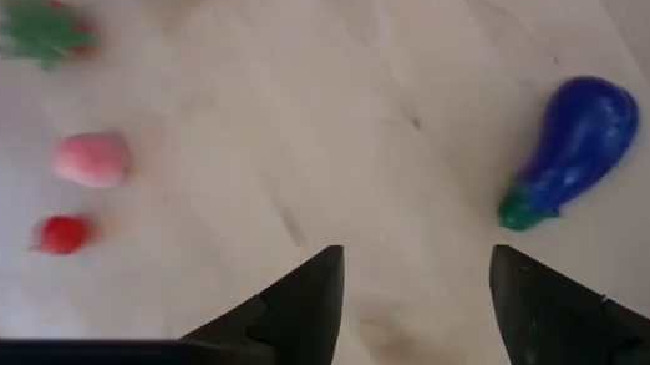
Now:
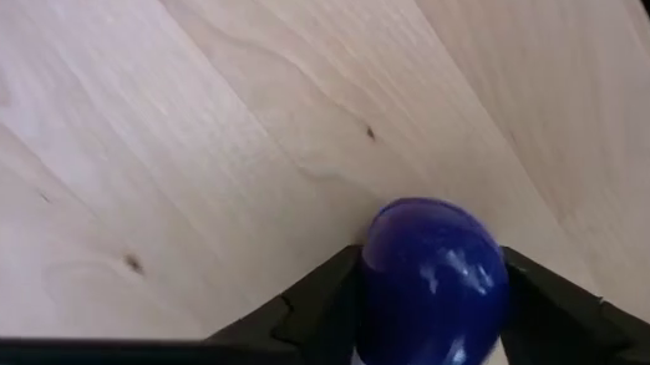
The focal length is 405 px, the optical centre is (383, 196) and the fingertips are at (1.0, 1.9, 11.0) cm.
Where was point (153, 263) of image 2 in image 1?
[426, 124]
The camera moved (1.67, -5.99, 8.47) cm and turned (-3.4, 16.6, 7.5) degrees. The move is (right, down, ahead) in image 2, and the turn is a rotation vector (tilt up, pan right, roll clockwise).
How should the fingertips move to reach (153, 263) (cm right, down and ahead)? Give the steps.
Match in image 1: (426, 124)
Lens distortion: small
Corrected for the turn = (426, 124) rotated by (3.4, -16.6, -7.5) degrees = (296, 100)
Parallax in y = 100 - 263 = -163 px
Pixels from centre = 100 - 196 = -96 px
Depth = (focal length × move down - pixels from centre × move ahead) / parallax = (405 × (-5.99) - (-96) × 8.47) / (-163) = (-2425.95 - (-813.12)) / (-163) = -1612.83 / (-163) = 9.9 cm
Right of the camera = (x - centre x) × depth / focal length = (153 - 383) × 9.9 / 405 = -5.6 cm
Down from the camera = (y - centre y) × depth / focal length = (263 - 196) × 9.9 / 405 = 1.6 cm
Offset = (right, down, depth) - fingertips = (-5.6, 1.6, 9.9) - (1.0, 1.9, 11.0) = (-6.6, -0.3, -1.1) cm
If I closed now, would that point be between the fingertips? no
